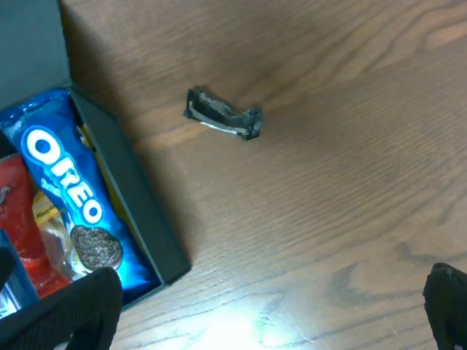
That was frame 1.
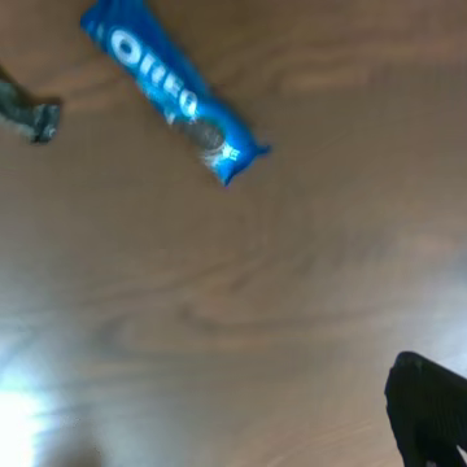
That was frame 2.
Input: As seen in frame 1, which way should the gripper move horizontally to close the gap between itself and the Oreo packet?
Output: left
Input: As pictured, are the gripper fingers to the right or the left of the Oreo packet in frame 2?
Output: right
